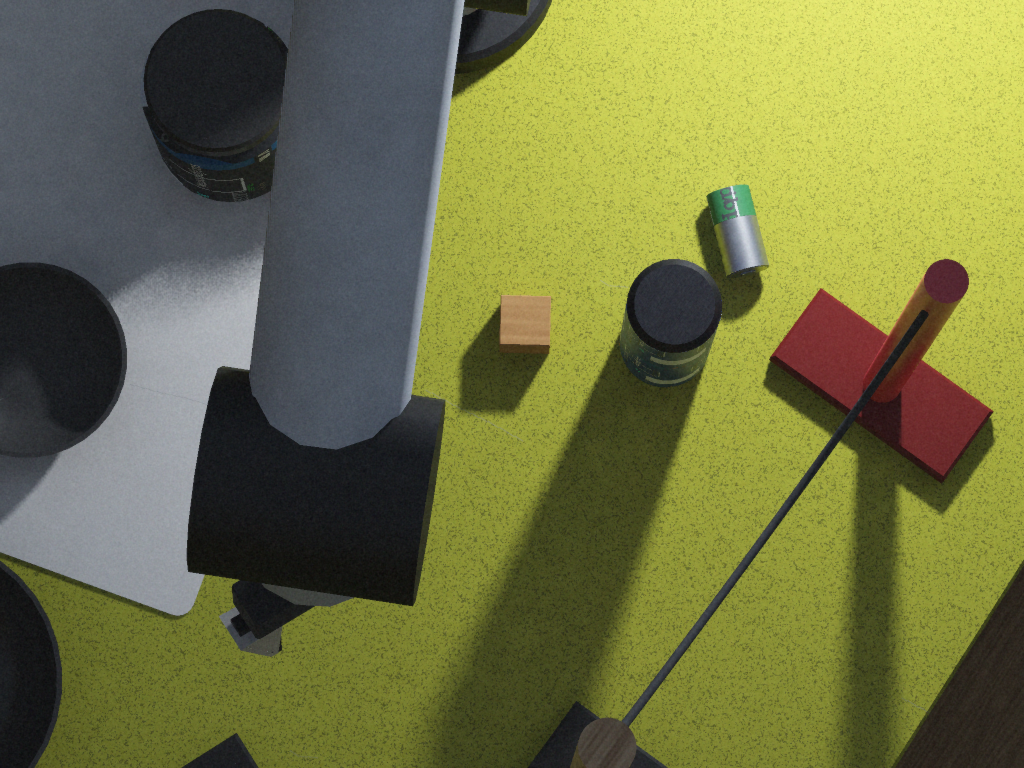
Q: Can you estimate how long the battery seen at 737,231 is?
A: around 0.05m
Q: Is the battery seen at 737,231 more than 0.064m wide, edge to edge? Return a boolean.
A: false
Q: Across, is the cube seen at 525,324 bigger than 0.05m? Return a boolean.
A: false
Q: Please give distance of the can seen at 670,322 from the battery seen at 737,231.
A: Estimated: 0.14m.
